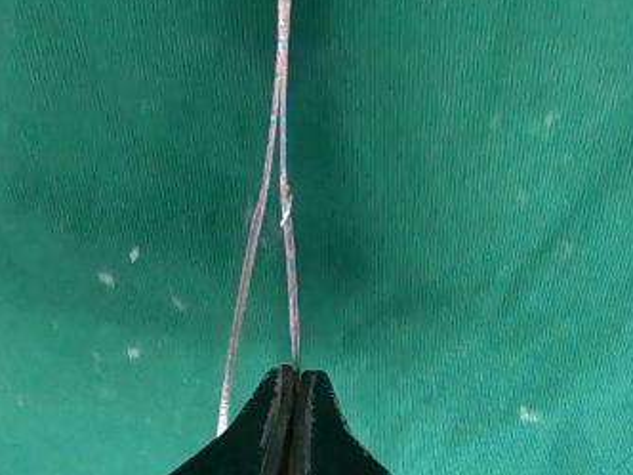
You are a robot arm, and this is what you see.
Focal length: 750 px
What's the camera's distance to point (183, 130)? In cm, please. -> 13.5
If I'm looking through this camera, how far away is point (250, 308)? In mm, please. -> 156
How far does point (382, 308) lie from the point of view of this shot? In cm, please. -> 15.3
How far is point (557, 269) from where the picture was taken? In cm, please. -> 14.4
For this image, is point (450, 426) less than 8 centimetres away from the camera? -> no
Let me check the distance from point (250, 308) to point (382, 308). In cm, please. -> 2.7
